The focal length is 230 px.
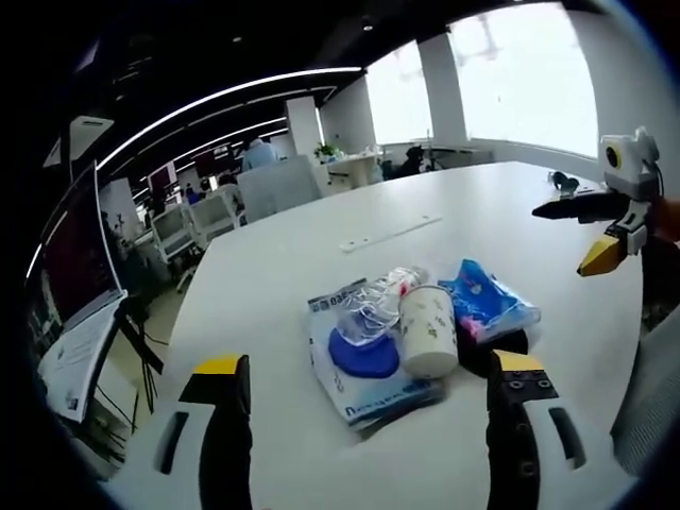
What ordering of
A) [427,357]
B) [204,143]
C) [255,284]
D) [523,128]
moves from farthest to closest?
[204,143] → [523,128] → [255,284] → [427,357]

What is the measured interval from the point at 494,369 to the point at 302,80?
5.474 meters

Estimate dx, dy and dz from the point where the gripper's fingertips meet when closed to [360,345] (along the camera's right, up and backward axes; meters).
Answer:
(0.002, -0.046, -0.122)

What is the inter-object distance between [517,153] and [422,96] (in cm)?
176.9

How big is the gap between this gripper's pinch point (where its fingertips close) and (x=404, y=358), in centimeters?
9.1

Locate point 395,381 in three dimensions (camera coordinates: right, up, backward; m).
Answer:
(0.037, -0.128, -0.215)

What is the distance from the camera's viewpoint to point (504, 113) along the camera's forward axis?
5.691ft

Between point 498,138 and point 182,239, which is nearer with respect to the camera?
point 182,239

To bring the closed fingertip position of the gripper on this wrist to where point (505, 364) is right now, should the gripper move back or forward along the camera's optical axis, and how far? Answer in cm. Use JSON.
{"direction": "back", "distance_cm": 4.5}

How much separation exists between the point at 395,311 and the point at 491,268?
219mm

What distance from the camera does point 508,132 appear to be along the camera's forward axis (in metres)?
1.819

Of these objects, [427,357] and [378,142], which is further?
[378,142]

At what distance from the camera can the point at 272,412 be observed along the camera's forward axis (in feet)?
0.657

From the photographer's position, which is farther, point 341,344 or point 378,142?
point 378,142

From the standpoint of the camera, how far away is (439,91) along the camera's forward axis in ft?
7.467

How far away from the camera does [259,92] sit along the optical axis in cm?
347.5

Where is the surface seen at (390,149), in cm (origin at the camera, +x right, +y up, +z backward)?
(39.4, 153.1, -277.6)

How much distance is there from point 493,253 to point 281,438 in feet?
1.525

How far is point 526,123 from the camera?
61.39 inches

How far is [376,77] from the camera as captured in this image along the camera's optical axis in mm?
3225

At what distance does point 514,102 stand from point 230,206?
3.290m

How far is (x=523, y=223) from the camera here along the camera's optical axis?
484 millimetres

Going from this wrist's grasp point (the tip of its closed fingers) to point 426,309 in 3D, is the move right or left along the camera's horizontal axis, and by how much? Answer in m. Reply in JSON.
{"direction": "right", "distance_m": 0.067}

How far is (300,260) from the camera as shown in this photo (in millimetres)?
512

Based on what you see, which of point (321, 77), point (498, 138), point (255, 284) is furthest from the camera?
point (321, 77)

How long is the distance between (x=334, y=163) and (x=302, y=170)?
7.163 ft

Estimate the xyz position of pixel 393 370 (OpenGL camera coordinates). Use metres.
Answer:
(0.035, -0.120, -0.227)
